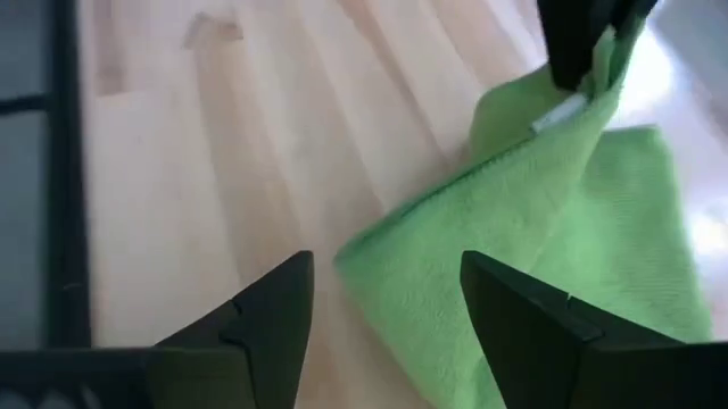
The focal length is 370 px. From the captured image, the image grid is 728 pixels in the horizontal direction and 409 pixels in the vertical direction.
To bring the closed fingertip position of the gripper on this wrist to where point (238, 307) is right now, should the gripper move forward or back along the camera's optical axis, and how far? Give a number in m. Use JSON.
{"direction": "back", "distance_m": 0.040}

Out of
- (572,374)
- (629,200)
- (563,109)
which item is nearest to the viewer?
(572,374)

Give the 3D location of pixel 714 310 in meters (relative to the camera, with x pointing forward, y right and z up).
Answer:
(0.184, 0.178, -0.055)

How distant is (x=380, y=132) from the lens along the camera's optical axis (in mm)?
216

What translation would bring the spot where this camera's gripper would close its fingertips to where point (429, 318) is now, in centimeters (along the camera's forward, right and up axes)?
(3.5, 1.6, -2.7)

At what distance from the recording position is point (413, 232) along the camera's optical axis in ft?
0.43

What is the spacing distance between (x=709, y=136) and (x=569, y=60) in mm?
169

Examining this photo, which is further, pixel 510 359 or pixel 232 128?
pixel 232 128

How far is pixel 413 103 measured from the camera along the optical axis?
22.7 centimetres

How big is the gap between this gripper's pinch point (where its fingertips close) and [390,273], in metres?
0.03

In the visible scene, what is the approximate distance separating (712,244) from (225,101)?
28.6 cm

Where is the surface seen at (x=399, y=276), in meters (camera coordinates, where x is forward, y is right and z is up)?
(0.137, 0.014, -0.028)

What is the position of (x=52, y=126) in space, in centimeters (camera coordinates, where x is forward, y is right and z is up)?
(20.2, -17.1, 4.1)

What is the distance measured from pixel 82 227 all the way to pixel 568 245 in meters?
0.24

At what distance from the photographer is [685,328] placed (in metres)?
0.17

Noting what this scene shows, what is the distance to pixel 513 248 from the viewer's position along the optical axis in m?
0.14

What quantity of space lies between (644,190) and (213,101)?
0.25 metres

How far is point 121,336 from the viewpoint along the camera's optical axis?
6.31 inches

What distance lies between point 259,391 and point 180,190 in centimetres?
15.6

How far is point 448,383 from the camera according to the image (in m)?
0.15

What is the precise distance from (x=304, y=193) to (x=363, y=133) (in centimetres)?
5.1

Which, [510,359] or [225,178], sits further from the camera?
[225,178]

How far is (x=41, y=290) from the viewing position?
0.542ft

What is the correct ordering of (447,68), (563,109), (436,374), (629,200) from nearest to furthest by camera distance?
(563,109) → (436,374) → (629,200) → (447,68)

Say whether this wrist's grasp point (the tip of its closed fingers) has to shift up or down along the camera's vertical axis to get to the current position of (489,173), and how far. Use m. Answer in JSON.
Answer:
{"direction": "up", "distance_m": 0.028}

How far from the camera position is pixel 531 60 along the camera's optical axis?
0.25 m

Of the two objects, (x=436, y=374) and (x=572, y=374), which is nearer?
(x=572, y=374)
